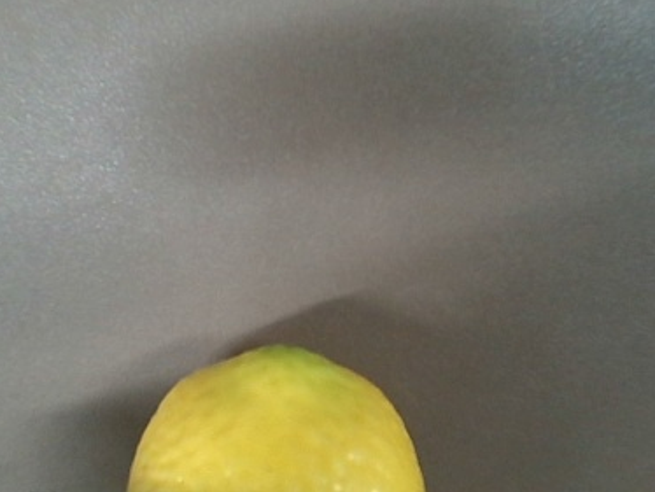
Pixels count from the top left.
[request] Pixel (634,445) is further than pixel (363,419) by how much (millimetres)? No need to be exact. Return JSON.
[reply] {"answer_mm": 48}
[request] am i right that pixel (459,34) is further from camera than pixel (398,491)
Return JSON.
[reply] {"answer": true}
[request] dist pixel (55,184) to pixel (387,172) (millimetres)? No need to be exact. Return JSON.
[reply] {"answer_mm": 76}
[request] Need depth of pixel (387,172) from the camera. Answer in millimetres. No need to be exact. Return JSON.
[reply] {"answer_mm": 157}
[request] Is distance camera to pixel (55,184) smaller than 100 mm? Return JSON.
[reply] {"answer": false}
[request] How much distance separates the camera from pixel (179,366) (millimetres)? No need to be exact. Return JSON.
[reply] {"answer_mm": 162}
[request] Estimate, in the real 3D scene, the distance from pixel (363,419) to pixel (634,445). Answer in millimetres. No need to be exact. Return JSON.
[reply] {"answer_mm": 88}
